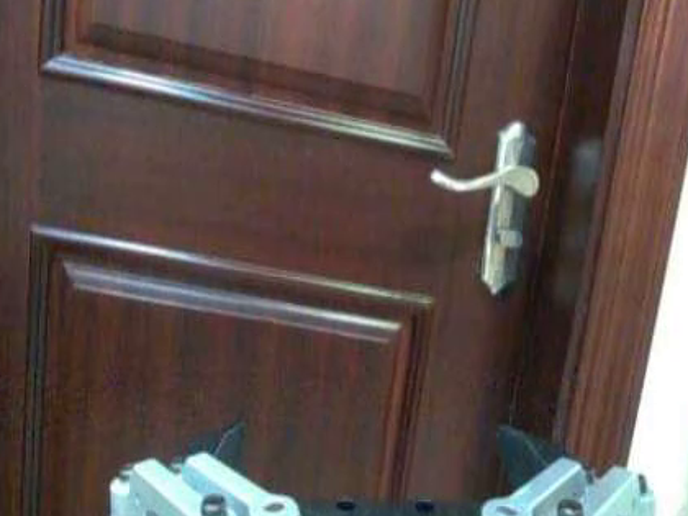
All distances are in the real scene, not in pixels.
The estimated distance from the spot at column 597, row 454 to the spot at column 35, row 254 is 626 millimeters.
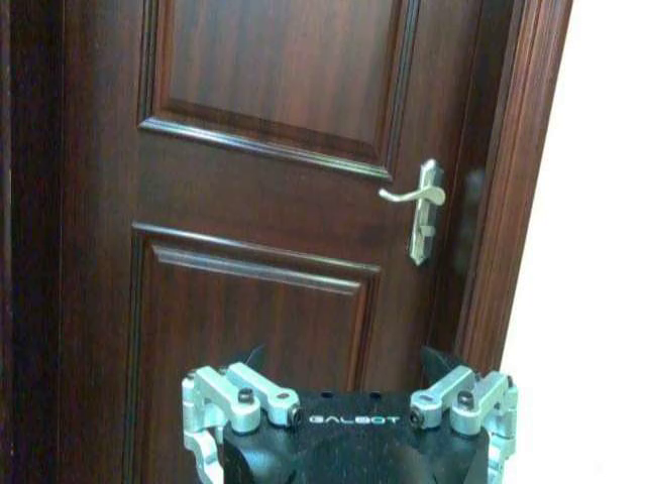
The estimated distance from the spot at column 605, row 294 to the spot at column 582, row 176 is 169 millimeters.
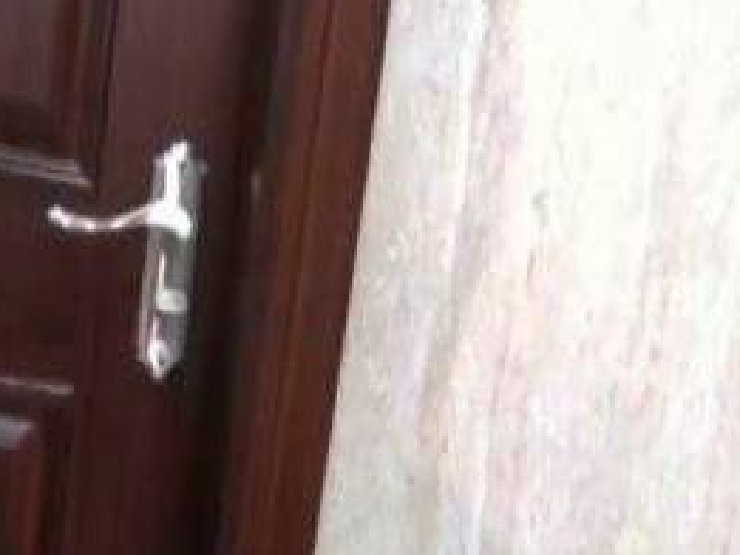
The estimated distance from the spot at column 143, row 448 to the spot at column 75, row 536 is 84 millimeters.
